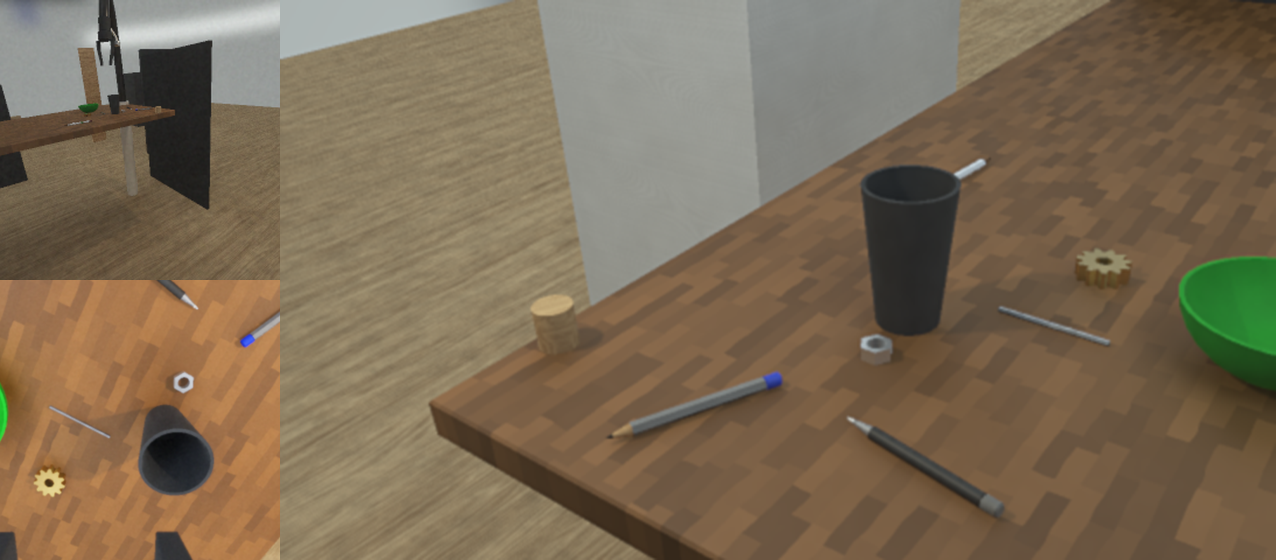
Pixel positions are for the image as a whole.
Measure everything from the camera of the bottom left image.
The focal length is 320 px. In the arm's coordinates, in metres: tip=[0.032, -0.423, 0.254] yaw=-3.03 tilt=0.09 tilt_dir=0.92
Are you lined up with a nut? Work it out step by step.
Nut: at (187, 386)
Where the gripper would land: (115, 388)
Offset right in the image ≈ 0.080 m
Offset up in the image ≈ 0.004 m
Image right, in the arm's axes = (cos(yaw), sin(yaw)) = (cos(-3.03), sin(-3.03)) = (-0.994, -0.111)
Image up, in the arm's axes = (-sin(yaw), cos(yaw)) = (0.111, -0.994)
Move = offset right · image right + offset up · image up = 0.080 · (-0.994, -0.111) + 0.004 · (0.111, -0.994) = (-0.079, -0.013) m
Target = tip + move = (0.032, -0.423) + (-0.079, -0.013) = (-0.047, -0.436) m
Distance to move = √((-0.079)² + (-0.013)²) = 0.080 m
Lined up (within 0.02 m)? 0.080 ≥ 0.02, so no
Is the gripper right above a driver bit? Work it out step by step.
Driver bit: at (79, 421)
Where the gripper would land: (115, 388)
Offset right in the image ≈ -0.042 m
Offset up in the image ≈ -0.039 m
Image right, in the arm's axes = (cos(yaw), sin(yaw)) = (cos(-3.03), sin(-3.03)) = (-0.994, -0.111)
Image up, in the arm's axes = (-sin(yaw), cos(yaw)) = (0.111, -0.994)
Move = offset right · image right + offset up · image up = -0.042 · (-0.994, -0.111) + (-0.039) · (0.111, -0.994) = (0.037, 0.043) m
Target = tip + move = (0.032, -0.423) + (0.037, 0.043) = (0.069, -0.380) m
Distance to move = √(0.037² + 0.043²) = 0.057 m
Lined up (within 0.02 m)? 0.057 ≥ 0.02, so no
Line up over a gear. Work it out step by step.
Gear: at (50, 475)
Where the gripper would land: (115, 388)
Offset right in the image ≈ -0.079 m
Offset up in the image ≈ -0.106 m
Image right, in the arm's axes = (cos(yaw), sin(yaw)) = (cos(-3.03), sin(-3.03)) = (-0.994, -0.111)
Image up, in the arm's axes = (-sin(yaw), cos(yaw)) = (0.111, -0.994)
Move = offset right · image right + offset up · image up = -0.079 · (-0.994, -0.111) + (-0.106) · (0.111, -0.994) = (0.067, 0.114) m
Target = tip + move = (0.032, -0.423) + (0.067, 0.114) = (0.099, -0.309) m
Distance to move = √(0.067² + 0.114²) = 0.132 m
Lined up before moving (within 0.02 m)? 0.132 ≥ 0.02, so no
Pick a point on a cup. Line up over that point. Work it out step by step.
Cup: at (173, 452)
Where the gripper would land: (115, 388)
Offset right in the image ≈ 0.065 m
Offset up in the image ≈ -0.063 m
Image right, in the arm's axes = (cos(yaw), sin(yaw)) = (cos(-3.03), sin(-3.03)) = (-0.994, -0.111)
Image up, in the arm's axes = (-sin(yaw), cos(yaw)) = (0.111, -0.994)
Move = offset right · image right + offset up · image up = 0.065 · (-0.994, -0.111) + (-0.063) · (0.111, -0.994) = (-0.072, 0.055) m
Target = tip + move = (0.032, -0.423) + (-0.072, 0.055) = (-0.040, -0.368) m
Distance to move = √((-0.072)² + 0.055²) = 0.091 m
Lined up before moving (within 0.02 m)? 0.091 ≥ 0.02, so no
